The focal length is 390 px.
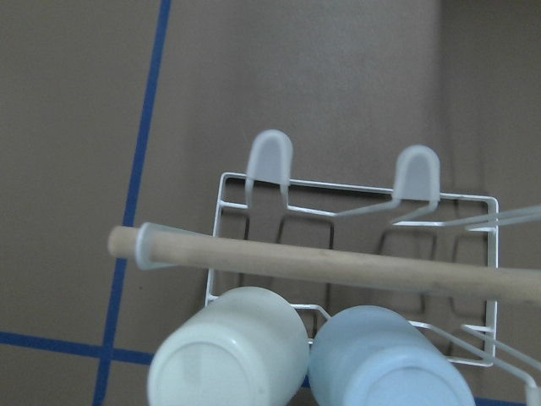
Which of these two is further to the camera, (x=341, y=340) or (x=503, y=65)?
(x=503, y=65)

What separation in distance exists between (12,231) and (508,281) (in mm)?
379

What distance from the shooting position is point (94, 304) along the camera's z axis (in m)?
0.335

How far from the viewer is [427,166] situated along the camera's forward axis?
176 mm

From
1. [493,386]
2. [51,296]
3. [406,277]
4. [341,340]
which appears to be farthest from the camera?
[51,296]

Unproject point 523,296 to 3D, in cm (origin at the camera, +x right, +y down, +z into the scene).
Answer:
(9.9, 3.7, 15.2)

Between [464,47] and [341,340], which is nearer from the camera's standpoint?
[341,340]

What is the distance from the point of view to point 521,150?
33.4 centimetres

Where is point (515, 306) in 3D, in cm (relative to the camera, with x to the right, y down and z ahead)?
(19.8, 8.5, 31.7)

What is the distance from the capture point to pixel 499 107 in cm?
34.0

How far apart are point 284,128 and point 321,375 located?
21.1 centimetres

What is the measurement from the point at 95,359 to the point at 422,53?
1.277 ft

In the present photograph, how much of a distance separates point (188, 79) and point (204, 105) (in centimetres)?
2.9

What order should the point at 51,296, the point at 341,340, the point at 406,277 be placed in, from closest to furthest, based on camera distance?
the point at 406,277 < the point at 341,340 < the point at 51,296

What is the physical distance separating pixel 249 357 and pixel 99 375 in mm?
222

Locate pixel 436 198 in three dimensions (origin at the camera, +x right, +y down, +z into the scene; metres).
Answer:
(0.075, -0.002, 0.178)

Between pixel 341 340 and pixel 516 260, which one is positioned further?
pixel 516 260

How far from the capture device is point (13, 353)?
1.091ft

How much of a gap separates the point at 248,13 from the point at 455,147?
0.732 feet

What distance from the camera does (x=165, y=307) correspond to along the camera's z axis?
1.088 feet

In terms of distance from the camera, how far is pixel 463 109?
1.121ft

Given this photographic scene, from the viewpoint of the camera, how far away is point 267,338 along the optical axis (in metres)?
0.187

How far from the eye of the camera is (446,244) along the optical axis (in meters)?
0.326
